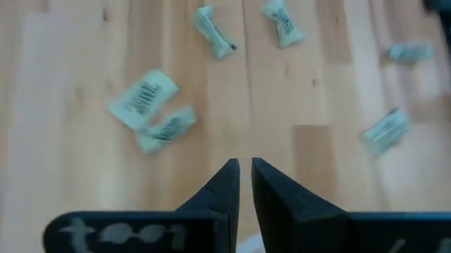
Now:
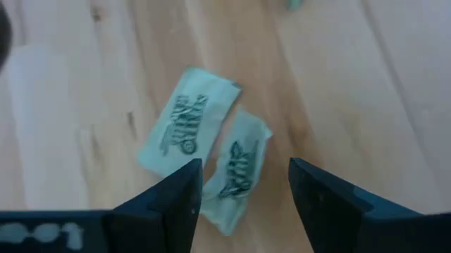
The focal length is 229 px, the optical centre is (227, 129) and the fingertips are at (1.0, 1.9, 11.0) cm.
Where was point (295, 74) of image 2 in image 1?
[208, 90]
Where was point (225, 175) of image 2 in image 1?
[162, 128]
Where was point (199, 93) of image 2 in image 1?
[157, 84]
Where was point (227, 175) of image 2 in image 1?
[163, 129]
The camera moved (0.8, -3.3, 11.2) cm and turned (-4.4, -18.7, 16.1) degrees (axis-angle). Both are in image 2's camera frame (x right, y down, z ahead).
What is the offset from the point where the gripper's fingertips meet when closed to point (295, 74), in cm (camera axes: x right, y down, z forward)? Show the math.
Match in image 1: (208, 90)
Lens distortion: small
With the camera's turn undone = (208, 90) rotated by (4.4, 18.7, -16.1) degrees = (270, 67)
Shift in x = 270 − 295 = -25 px
Pixels from centre = 270 − 227 = 43 px
Depth = (focal length × move right − pixels from centre × move ahead) / shift = (229 × 0.8 − 43 × 11.2) / (-25) = (183.2 − 481.6) / (-25) = -298.4 / (-25) = 11.9 cm
Right of the camera = (x − centre x) × depth / focal length = (295 − 227) × 11.9 / 229 = 3.5 cm
Down from the camera = (y − centre y) × depth / focal length = (74 − 129) × 11.9 / 229 = -2.9 cm
Offset = (right, down, depth) − fingertips = (3.5, -2.9, 11.9) − (1.0, 1.9, 11.0) = (2.5, -4.8, 0.9) cm
Is that point where the fingertips would close? no
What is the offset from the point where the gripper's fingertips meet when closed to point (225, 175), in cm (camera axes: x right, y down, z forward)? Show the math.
Match in image 1: (162, 128)
Lens distortion: small
With the camera's turn undone = (162, 128) rotated by (4.4, 18.7, -16.1) degrees = (237, 118)
Shift in y = 118 − 175 = -57 px
Pixels from centre = 118 − 129 = -11 px
Depth = (focal length × move down − pixels from centre × move ahead) / shift = (229 × (-3.3) − (-11) × 11.2) / (-57) = (-755.7 − (-123.2)) / (-57) = -632.5 / (-57) = 11.1 cm
Right of the camera = (x − centre x) × depth / focal length = (225 − 227) × 11.1 / 229 = -0.1 cm
Down from the camera = (y − centre y) × depth / focal length = (175 − 129) × 11.1 / 229 = 2.2 cm
Offset = (right, down, depth) − fingertips = (-0.1, 2.2, 11.1) − (1.0, 1.9, 11.0) = (-1.1, 0.3, 0.1) cm
Is that point where the fingertips would close? yes
